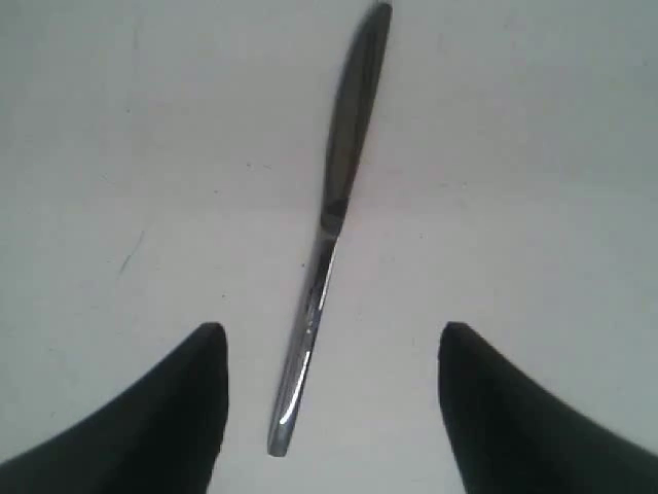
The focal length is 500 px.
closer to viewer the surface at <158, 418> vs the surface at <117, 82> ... the surface at <158, 418>
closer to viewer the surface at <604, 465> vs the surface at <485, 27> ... the surface at <604, 465>
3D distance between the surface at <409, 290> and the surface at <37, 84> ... 7.8 inches
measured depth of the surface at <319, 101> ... 9.1 inches
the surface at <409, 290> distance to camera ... 9.1 inches
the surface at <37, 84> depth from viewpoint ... 9.5 inches
